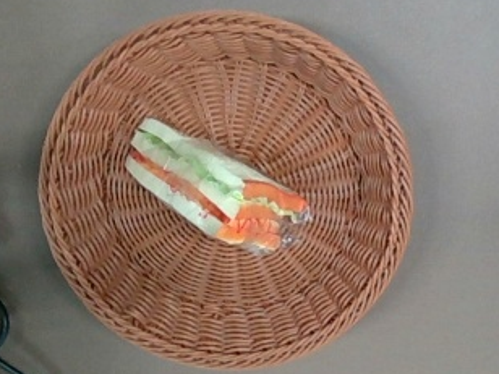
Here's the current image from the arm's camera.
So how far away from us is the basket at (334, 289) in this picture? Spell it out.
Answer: fifty-four centimetres
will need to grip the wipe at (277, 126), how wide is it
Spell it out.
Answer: not in view
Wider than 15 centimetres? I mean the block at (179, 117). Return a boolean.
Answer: no block in this image
